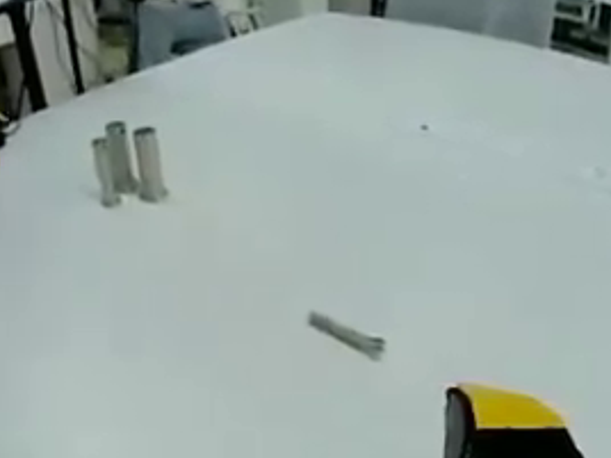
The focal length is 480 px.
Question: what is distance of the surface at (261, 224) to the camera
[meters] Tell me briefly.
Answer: Estimated at 0.386 m.

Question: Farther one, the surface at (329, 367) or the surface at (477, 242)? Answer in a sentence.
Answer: The surface at (477, 242) is more distant.

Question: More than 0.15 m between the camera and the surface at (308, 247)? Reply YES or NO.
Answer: YES

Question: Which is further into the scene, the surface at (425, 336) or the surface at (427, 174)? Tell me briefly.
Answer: Farther: the surface at (427, 174)

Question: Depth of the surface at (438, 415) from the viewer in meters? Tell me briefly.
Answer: 0.243 m or so.

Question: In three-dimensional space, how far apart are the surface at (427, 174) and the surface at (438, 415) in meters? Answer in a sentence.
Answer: My estimate is 0.264 m.

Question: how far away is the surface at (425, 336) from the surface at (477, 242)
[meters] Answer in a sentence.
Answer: They're about 0.114 m apart.

